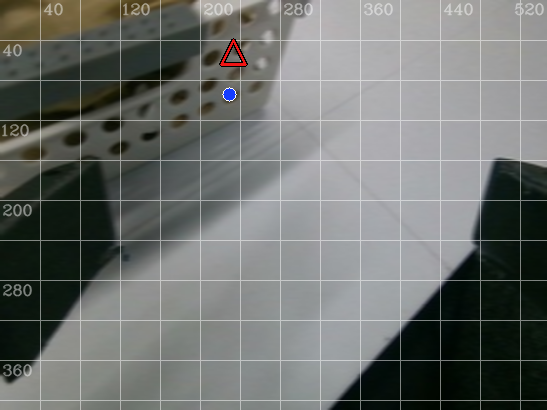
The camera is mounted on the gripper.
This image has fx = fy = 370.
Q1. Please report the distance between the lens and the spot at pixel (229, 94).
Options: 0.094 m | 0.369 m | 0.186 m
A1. 0.186 m

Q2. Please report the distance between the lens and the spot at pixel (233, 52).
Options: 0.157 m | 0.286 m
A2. 0.157 m

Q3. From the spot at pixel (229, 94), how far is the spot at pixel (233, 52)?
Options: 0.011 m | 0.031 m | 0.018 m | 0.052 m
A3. 0.031 m

